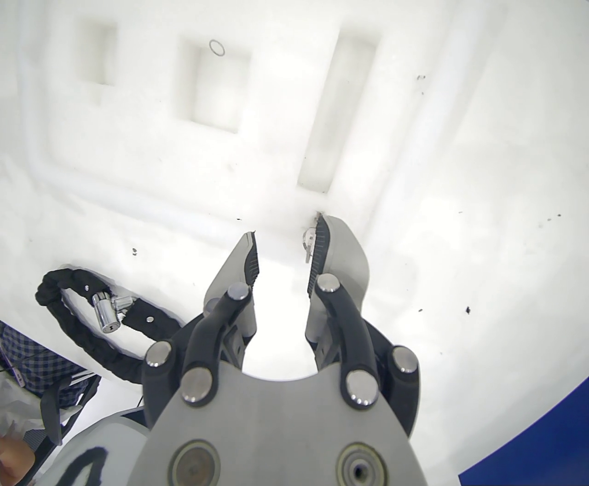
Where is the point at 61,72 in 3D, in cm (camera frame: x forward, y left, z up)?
(14.7, 17.2, 12.4)

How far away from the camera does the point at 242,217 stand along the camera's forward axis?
0.167m

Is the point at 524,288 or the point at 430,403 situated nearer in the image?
the point at 524,288

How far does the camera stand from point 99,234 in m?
0.238

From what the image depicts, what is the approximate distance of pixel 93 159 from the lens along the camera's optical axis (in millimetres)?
168

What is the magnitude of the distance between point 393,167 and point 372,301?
135 millimetres

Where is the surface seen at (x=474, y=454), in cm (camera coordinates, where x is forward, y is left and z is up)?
(27.6, -27.4, -32.2)

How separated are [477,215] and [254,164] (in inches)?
7.10

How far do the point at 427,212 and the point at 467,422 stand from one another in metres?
0.296

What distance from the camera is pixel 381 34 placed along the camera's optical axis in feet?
0.370

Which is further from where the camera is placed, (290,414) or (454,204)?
(454,204)

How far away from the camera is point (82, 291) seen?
254 mm

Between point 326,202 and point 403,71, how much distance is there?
88 millimetres

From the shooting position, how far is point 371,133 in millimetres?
133

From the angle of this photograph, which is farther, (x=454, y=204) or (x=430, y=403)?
(x=430, y=403)

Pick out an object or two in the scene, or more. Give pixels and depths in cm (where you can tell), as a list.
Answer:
- thin metal ring [216, 47]
- small silver key [308, 241]: 16.6 cm

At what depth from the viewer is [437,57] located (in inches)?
4.36

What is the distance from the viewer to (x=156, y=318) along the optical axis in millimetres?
255
